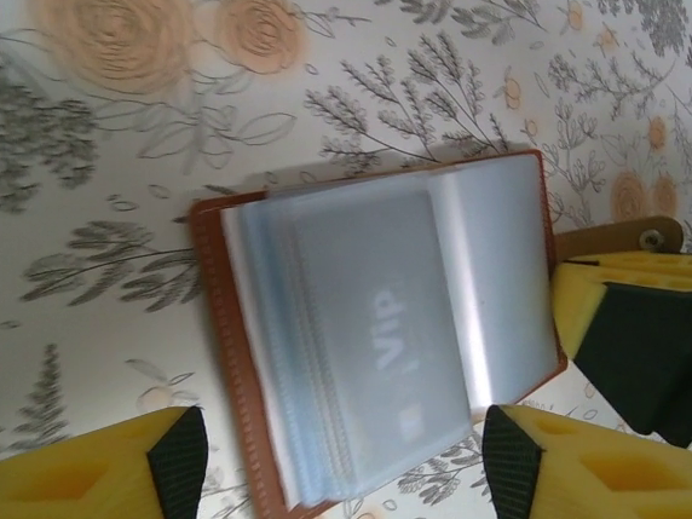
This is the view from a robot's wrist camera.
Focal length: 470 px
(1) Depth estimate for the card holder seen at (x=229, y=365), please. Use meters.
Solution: The depth is 0.134 m.
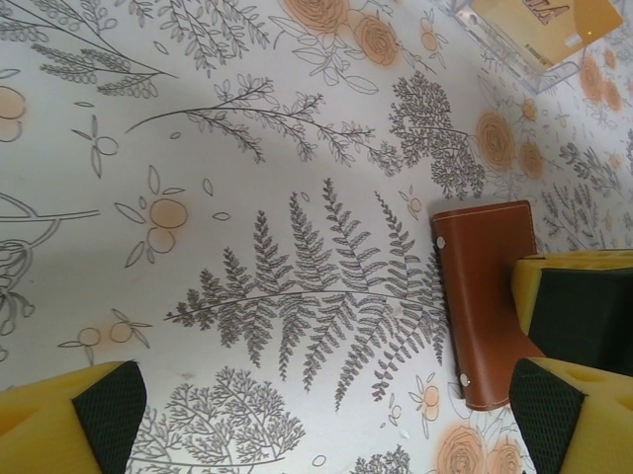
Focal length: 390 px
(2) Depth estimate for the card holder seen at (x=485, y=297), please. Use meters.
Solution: The depth is 0.200 m.
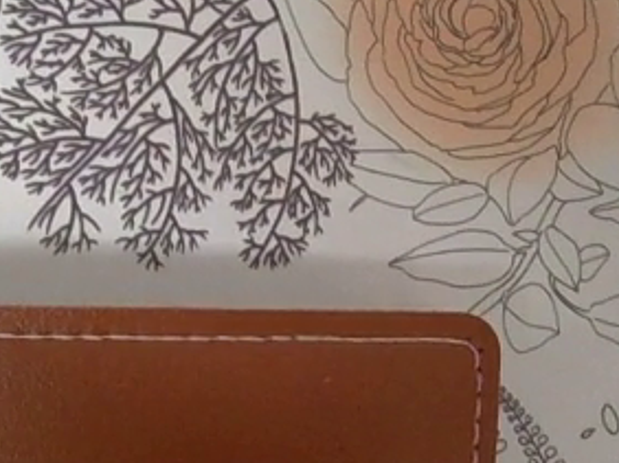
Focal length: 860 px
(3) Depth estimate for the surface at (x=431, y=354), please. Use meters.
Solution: The depth is 0.098 m.
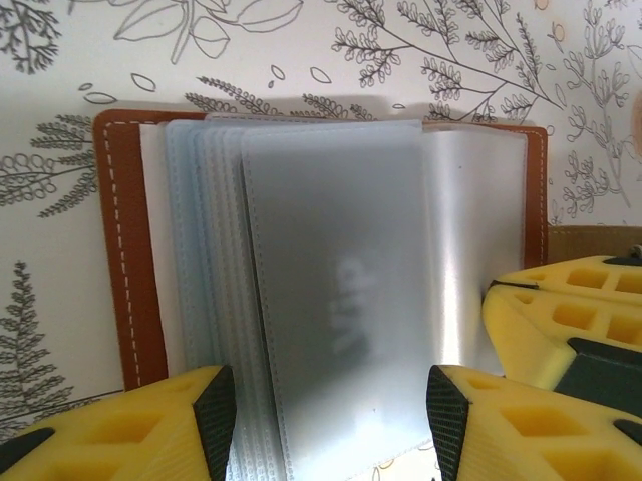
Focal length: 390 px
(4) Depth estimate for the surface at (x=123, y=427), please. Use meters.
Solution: The depth is 0.071 m.
